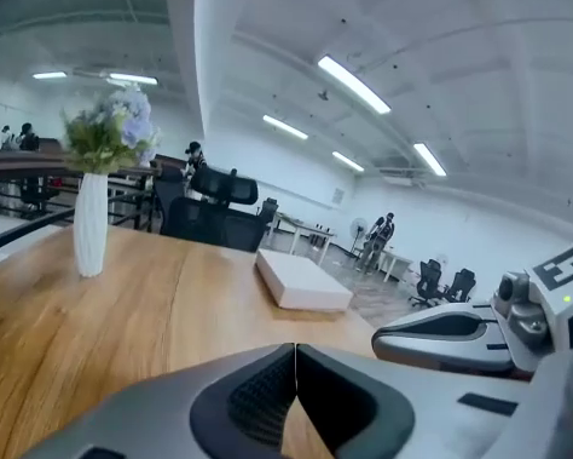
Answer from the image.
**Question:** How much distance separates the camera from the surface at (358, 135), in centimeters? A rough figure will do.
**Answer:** ~442 cm.

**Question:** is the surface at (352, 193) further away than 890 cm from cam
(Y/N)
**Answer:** N.

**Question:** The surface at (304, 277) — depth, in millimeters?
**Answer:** ~529 mm.

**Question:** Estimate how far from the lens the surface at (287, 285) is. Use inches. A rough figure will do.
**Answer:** ~17 in.

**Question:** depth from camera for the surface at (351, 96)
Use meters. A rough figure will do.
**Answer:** ~2.92 m.

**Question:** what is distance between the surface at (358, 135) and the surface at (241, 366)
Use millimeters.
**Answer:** ~5387 mm.

